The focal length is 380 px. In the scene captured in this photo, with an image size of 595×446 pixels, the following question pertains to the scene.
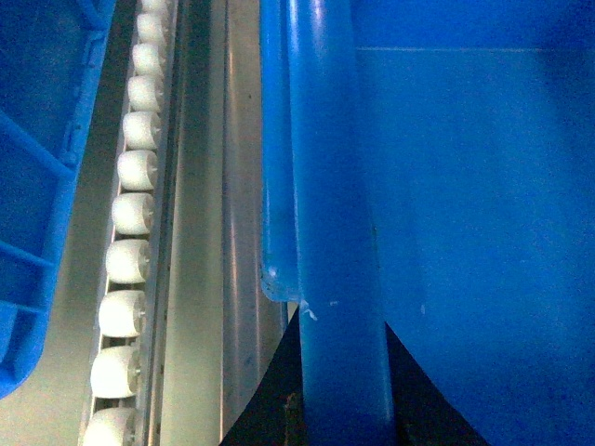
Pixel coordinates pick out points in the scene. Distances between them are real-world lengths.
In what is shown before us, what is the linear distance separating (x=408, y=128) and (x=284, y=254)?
8.14 inches

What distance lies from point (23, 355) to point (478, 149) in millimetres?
314

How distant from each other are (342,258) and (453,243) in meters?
0.195

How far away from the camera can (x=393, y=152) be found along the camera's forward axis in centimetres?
25.8

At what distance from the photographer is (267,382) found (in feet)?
0.245

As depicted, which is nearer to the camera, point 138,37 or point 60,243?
point 60,243

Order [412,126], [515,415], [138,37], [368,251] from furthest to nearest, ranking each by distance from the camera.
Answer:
[138,37] → [412,126] → [515,415] → [368,251]

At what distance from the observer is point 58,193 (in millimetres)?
261

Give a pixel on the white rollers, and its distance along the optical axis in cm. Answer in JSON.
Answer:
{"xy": [131, 214], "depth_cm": 26.7}

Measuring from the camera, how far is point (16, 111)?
0.721 feet

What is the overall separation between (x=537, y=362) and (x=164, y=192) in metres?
0.280

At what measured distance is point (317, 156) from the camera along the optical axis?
7.3 centimetres

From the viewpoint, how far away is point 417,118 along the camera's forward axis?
268 mm

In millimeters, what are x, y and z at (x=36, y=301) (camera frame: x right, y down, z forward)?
(-164, 43, 227)

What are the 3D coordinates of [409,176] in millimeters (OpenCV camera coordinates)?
(69, -38, 254)

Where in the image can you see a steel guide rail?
[237, 233]

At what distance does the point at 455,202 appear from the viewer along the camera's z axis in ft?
0.823

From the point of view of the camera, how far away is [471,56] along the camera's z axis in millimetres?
288
